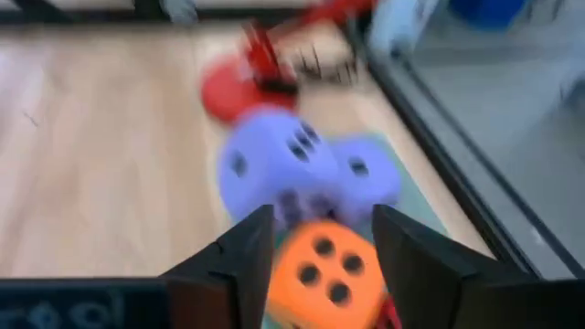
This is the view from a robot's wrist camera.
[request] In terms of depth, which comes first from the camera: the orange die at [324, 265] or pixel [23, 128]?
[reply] orange die at [324, 265]
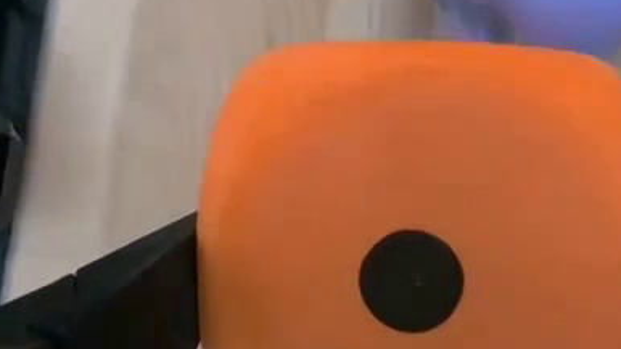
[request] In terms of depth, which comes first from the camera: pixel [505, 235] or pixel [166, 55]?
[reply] pixel [505, 235]
